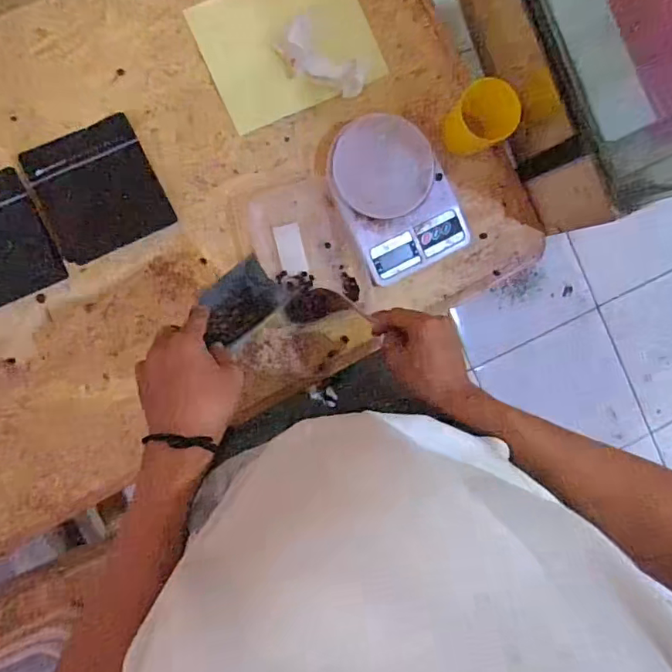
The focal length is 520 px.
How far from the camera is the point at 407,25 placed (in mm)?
653

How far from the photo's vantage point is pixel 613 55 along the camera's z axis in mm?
557

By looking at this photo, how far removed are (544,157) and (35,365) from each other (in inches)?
26.58

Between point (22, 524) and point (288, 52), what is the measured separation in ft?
2.180

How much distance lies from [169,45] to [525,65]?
1.522 ft

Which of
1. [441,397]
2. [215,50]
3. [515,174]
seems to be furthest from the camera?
[515,174]

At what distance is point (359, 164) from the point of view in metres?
0.629

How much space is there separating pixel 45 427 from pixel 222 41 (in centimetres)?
51.6

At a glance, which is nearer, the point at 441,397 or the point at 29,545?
the point at 441,397

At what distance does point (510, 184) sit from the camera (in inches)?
26.35

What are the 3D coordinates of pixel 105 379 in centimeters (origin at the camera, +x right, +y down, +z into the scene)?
(-28.4, 5.3, 65.3)

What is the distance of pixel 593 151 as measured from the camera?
56.3 centimetres

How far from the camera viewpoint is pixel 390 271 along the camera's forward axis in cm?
66.4

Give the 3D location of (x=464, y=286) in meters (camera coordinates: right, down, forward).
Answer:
(0.172, -0.066, 0.694)

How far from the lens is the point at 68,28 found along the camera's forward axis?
24.13 inches

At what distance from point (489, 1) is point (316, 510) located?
2.265 ft

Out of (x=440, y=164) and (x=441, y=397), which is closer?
(x=441, y=397)

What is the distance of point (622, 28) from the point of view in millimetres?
538

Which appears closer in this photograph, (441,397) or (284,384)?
(441,397)

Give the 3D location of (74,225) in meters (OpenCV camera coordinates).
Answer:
(-0.315, -0.135, 0.628)

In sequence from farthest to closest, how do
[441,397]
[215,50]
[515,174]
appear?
[515,174] → [215,50] → [441,397]

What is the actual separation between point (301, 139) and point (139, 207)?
22.0cm

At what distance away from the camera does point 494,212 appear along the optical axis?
0.677 metres
